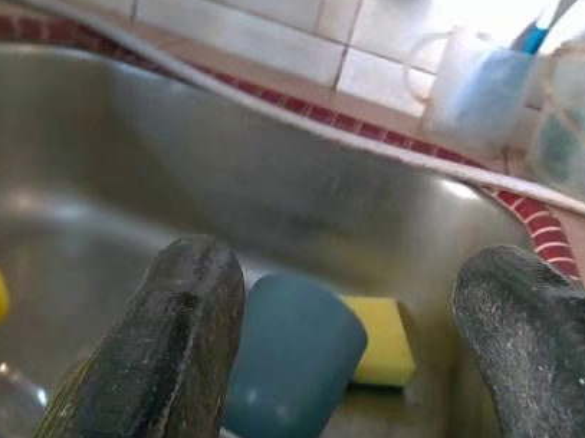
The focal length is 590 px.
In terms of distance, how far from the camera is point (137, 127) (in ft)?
1.44

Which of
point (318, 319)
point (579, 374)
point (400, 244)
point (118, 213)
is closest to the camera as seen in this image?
point (579, 374)

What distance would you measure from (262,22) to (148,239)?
198mm

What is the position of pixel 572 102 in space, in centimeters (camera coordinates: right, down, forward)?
(16.8, -7.0, 34.2)

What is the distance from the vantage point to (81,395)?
0.200 ft

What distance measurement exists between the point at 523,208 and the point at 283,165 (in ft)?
0.55

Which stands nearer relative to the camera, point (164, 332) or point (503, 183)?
point (164, 332)

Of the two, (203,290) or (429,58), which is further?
(429,58)

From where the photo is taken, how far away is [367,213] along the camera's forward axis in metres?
0.42

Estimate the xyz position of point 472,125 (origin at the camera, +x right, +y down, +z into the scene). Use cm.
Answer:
(12.5, -6.5, 39.8)

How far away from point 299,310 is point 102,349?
264 mm

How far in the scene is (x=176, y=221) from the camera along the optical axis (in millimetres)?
462

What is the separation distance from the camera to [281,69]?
19.04 inches

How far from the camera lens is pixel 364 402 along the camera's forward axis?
379 mm

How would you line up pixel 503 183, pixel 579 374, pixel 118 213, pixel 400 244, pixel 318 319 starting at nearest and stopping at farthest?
pixel 579 374, pixel 318 319, pixel 503 183, pixel 400 244, pixel 118 213

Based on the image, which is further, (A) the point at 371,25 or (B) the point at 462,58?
(A) the point at 371,25

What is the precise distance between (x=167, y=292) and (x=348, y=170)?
0.34 metres

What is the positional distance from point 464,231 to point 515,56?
0.393 feet

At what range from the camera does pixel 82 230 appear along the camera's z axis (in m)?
0.46

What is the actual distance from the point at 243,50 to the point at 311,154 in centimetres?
13.3

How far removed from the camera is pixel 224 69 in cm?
44.6

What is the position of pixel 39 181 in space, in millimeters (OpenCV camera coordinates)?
(-194, -29, 449)

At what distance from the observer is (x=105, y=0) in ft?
1.65
